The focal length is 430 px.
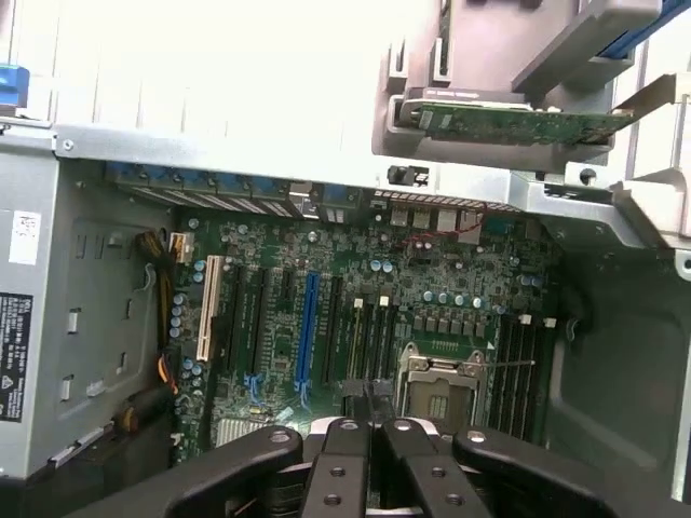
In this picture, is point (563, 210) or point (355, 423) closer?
point (355, 423)

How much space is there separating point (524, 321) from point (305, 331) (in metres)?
0.176

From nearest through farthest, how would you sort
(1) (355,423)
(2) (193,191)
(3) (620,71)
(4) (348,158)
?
1. (1) (355,423)
2. (4) (348,158)
3. (2) (193,191)
4. (3) (620,71)

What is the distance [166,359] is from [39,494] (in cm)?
12.3

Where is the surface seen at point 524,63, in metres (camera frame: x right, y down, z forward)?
(0.156, -0.175, 0.366)

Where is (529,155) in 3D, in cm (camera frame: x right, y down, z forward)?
(16.2, -9.5, 36.9)

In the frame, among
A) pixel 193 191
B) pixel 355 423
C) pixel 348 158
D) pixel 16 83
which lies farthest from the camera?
pixel 16 83

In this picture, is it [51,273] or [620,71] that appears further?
[620,71]

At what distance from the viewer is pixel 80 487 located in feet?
0.759

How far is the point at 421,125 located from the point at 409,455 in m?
0.283

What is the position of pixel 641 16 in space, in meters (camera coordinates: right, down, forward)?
(0.165, -0.137, 0.233)

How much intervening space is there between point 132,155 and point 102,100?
0.717 ft

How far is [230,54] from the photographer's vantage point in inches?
14.65

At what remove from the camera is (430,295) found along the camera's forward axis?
0.348 m

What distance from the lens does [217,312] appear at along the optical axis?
14.00 inches

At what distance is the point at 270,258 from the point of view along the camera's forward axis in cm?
35.7

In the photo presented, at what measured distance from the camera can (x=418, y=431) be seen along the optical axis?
0.360 feet

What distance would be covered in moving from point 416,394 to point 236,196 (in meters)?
0.218

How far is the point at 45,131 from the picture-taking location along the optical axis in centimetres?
20.7

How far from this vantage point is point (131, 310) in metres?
0.302

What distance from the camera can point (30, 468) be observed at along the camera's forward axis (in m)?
0.216

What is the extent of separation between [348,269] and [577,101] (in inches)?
9.73

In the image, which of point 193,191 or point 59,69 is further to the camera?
point 59,69
